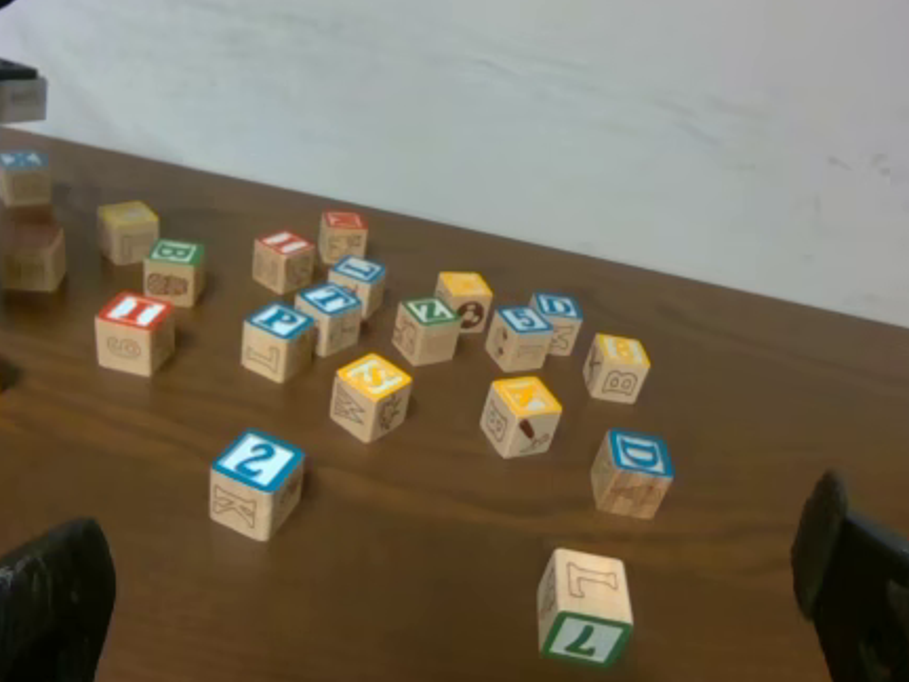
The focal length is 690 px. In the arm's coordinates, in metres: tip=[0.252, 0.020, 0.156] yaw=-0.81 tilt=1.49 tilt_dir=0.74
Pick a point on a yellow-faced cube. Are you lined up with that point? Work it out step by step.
Yellow-faced cube: at (371, 394)
Going straight down, the gripper lands: below the picture
Gap right in the picture ≈ -0.016 m
Gap up in the picture ≈ 0.217 m
Picture right, in the arm's axes = (cos(yaw), sin(yaw)) = (cos(-0.81), sin(-0.81)) = (0.689, -0.724)
Picture up, in the arm's axes = (-sin(yaw), cos(yaw)) = (0.724, 0.689)
Move = gap right × picture right + gap up × picture up = -0.016 × (0.689, -0.724) + 0.217 × (0.724, 0.689) = (0.146, 0.161) m
Target = tip + move = (0.252, 0.020) + (0.146, 0.161) = (0.398, 0.181) m
Length of the move = √(0.146² + 0.161²) = 0.217 m
Lined up (within 0.02 m)? 0.217 ≥ 0.02, so no
